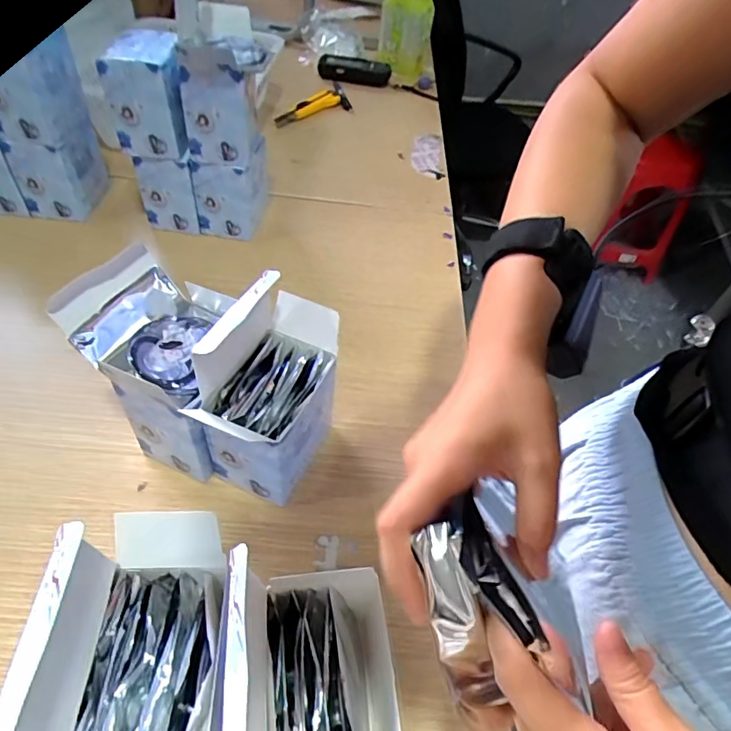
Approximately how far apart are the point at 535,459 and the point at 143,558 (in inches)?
8.84

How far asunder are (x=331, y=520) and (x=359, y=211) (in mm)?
468

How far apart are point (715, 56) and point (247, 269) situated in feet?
1.616

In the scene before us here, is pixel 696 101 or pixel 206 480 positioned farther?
pixel 206 480

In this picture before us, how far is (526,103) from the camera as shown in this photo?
7.129ft

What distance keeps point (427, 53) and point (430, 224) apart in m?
0.603

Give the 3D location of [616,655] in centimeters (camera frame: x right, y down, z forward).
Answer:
(10.2, 11.7, 20.6)

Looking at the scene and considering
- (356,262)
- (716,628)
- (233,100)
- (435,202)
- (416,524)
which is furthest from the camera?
(435,202)

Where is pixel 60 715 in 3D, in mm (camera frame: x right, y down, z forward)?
(-135, 155, 224)

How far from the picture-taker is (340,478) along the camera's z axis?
17.84 inches

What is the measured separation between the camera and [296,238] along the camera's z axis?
68.5 centimetres

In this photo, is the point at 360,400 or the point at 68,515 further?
the point at 360,400

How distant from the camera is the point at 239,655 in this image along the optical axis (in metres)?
0.208

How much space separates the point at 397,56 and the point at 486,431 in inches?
43.87

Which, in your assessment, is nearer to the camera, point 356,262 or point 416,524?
point 416,524

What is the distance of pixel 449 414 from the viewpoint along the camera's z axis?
0.815 feet

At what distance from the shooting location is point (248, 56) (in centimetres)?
55.5

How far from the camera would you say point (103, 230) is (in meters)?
0.716

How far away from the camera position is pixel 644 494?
0.281m

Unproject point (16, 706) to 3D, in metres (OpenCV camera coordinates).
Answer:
(-0.134, 0.131, 0.195)

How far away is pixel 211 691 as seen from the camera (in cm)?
26.5

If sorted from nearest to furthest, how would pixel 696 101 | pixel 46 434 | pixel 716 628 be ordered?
pixel 716 628 < pixel 696 101 < pixel 46 434

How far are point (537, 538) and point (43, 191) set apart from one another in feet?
2.348
